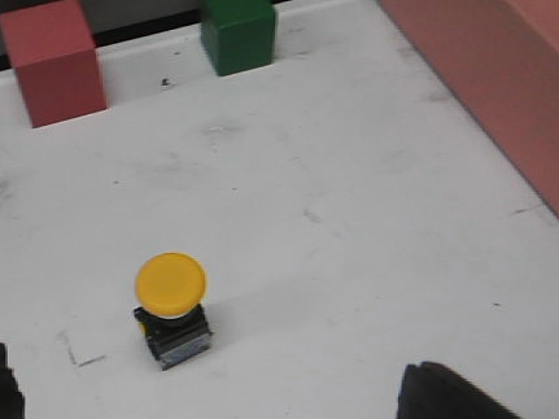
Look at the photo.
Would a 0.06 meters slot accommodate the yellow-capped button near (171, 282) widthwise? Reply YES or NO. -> YES
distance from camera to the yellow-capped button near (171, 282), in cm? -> The camera is 33.5 centimeters from the yellow-capped button near (171, 282).
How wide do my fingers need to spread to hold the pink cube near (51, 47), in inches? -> Best guess: 2.2 inches.
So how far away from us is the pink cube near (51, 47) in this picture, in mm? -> 454 millimeters, roughly.
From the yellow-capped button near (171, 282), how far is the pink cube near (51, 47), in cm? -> ~22.2 centimeters
